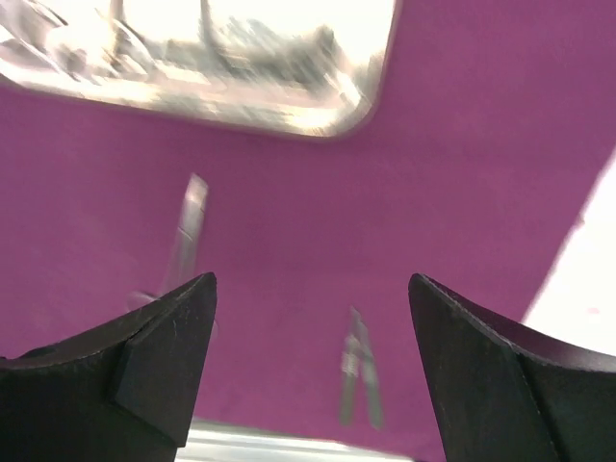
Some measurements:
Given the surface at (x=317, y=222) and the surface at (x=412, y=413), return the one closer to the camera.
surface at (x=317, y=222)

Which is nearest the camera out of the surface at (x=204, y=408) and the surface at (x=396, y=141)?
surface at (x=396, y=141)

I'd like the distance from the camera to the surface at (x=253, y=154). Measure in centimetres. Just the number.
24.5

